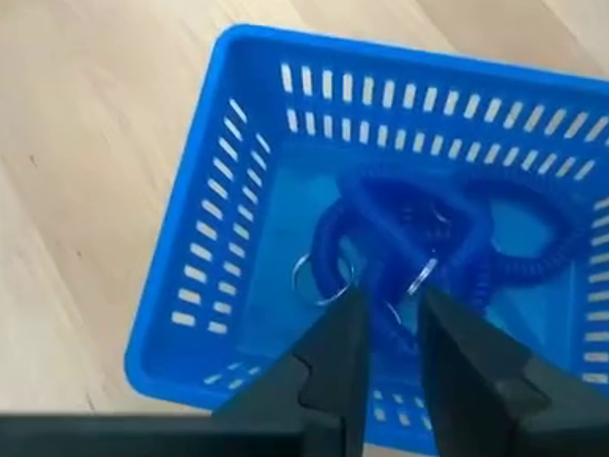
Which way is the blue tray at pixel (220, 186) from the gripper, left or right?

I'm going with left.

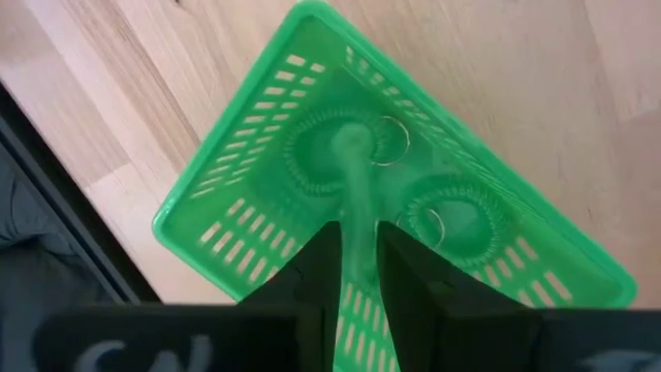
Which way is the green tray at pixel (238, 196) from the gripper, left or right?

I'm going with left.

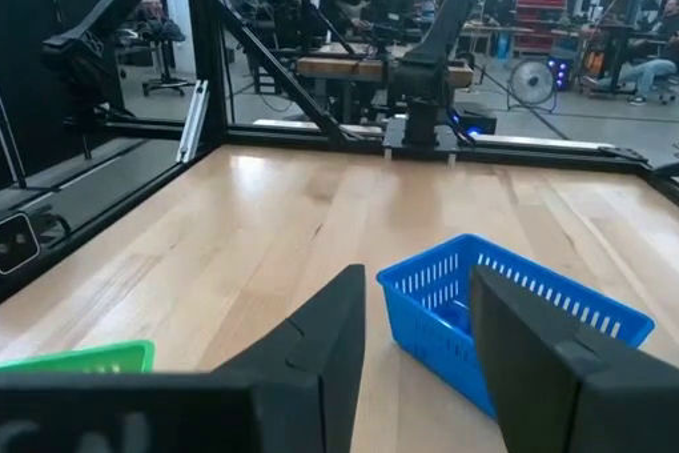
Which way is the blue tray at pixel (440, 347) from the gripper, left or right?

I'm going with right.

